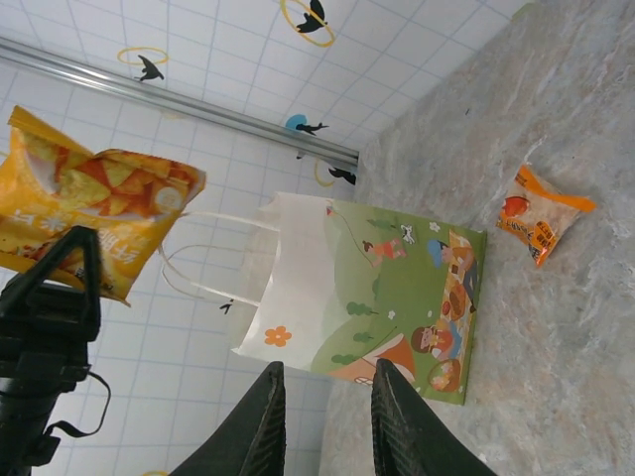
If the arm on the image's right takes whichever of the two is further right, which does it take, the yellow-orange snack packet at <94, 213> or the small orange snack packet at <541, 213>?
the small orange snack packet

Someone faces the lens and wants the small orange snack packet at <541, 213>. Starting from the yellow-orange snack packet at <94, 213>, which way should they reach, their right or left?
left

